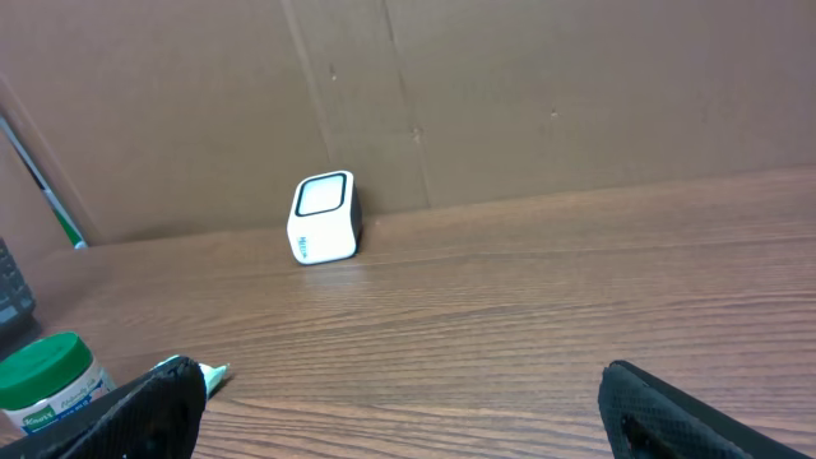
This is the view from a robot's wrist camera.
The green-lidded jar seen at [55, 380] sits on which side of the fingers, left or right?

Confirmed: left.

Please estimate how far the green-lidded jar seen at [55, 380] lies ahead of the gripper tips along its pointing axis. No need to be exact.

17 cm.

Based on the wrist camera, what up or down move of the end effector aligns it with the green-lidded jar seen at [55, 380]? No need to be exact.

Approximately 18 cm down.

